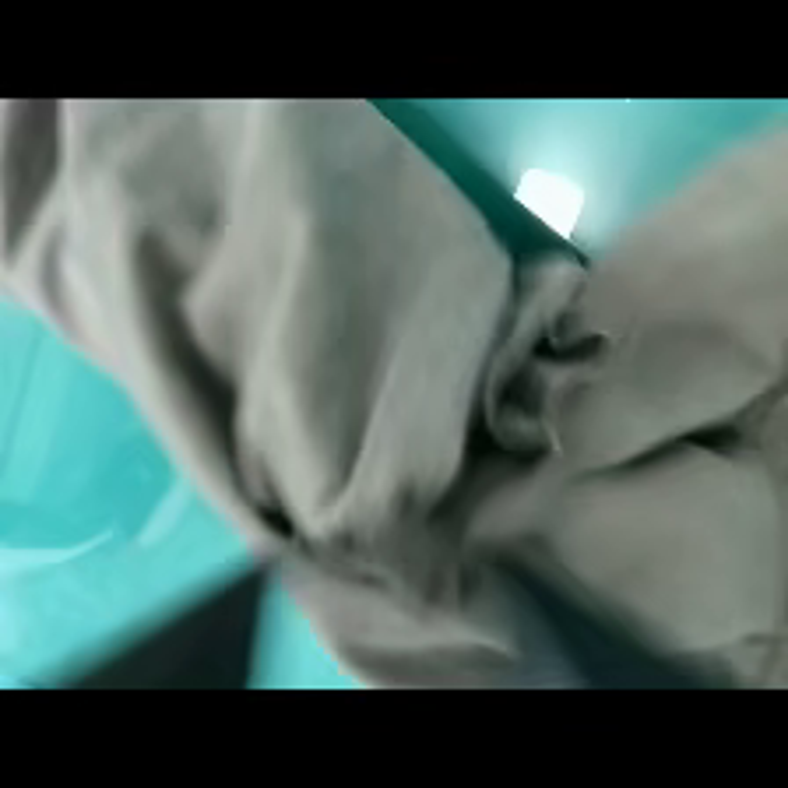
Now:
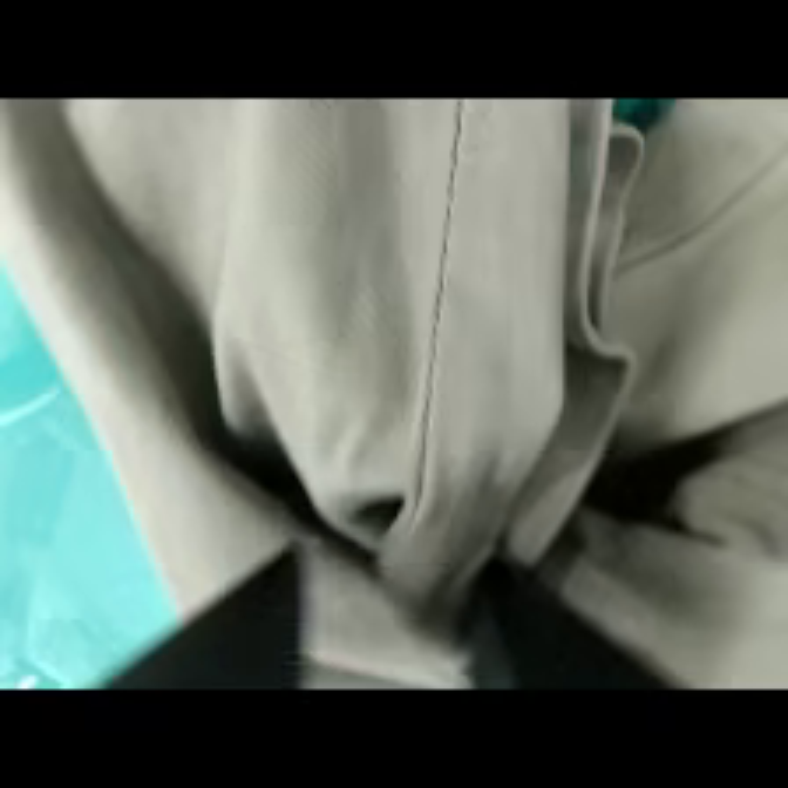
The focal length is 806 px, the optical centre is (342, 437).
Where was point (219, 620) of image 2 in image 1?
on the gripper
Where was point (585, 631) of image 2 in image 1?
on the gripper
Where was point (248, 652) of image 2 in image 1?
on the gripper
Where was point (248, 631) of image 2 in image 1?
on the gripper
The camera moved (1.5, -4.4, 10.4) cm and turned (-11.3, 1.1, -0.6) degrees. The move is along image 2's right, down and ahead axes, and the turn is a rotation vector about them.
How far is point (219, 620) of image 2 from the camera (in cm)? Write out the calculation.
Same point in image 1: it moves with the camera, so can't triangulate
Depth by eye ~ 12.6 cm
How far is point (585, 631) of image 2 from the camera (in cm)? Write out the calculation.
Same point in image 1: it moves with the camera, so can't triangulate
Depth by eye ~ 12.0 cm
